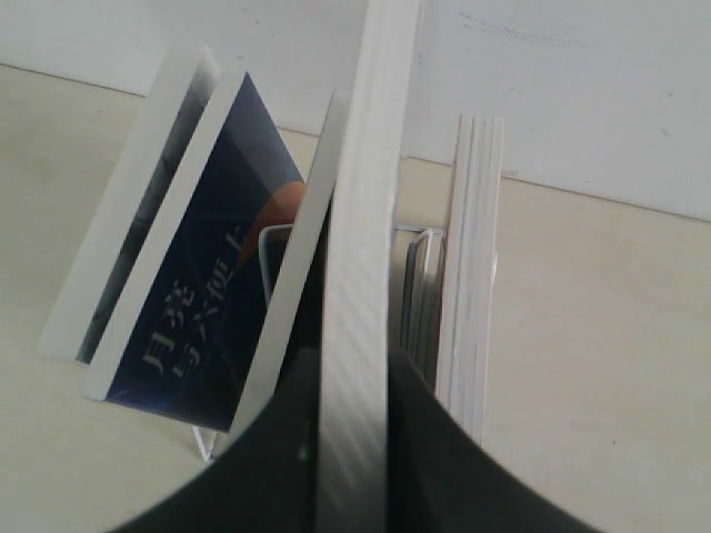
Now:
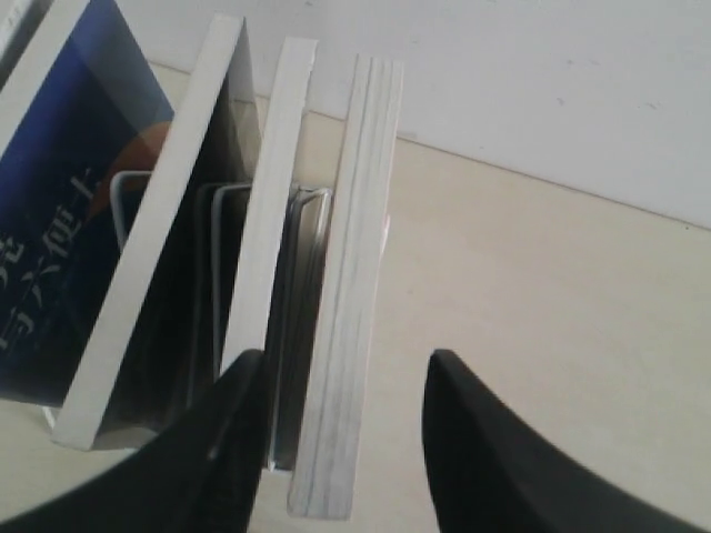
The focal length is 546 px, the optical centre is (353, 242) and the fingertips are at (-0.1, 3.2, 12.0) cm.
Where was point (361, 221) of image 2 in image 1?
[472, 261]
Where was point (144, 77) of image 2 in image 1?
[277, 146]
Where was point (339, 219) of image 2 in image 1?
[452, 260]
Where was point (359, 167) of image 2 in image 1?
[468, 212]
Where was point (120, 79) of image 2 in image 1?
[259, 151]
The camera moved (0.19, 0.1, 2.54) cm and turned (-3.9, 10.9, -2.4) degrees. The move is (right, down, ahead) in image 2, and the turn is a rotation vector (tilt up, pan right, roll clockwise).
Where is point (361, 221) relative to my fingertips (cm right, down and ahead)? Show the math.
In image 1: (472, 261)
Lens distortion: small
Without the rotation = (472, 261) rotated by (3.9, -10.9, 2.4) degrees = (366, 226)
Shift in x = 366 - 361 = 5 px, too small to triangulate
Depth by eye: about 16.5 cm
Right of the camera = (x - centre x) * depth / focal length = (361 - 353) * 16.5 / 546 = 0.2 cm
Down from the camera = (y - centre y) * depth / focal length = (221 - 242) * 16.5 / 546 = -0.6 cm
From the fingertips = (right, down, depth) - fingertips = (0.2, -0.6, 16.5) - (-0.1, 3.2, 12.0) = (0.3, -3.8, 4.5) cm
Would closing now pinch that exact spot? no
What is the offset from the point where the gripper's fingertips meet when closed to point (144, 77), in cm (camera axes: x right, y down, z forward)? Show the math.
In image 1: (277, 146)
Lens distortion: small, but the shift is too small to rely on once the turn is undone
Depth by eye: about 23.9 cm
Right of the camera: about -9.0 cm
Down from the camera: about -7.2 cm
From the fingertips = (right, down, depth) - fingertips = (-9.0, -7.2, 23.9) - (-0.1, 3.2, 12.0) = (-8.9, -10.4, 11.9) cm
Would closing now pinch that exact spot? no
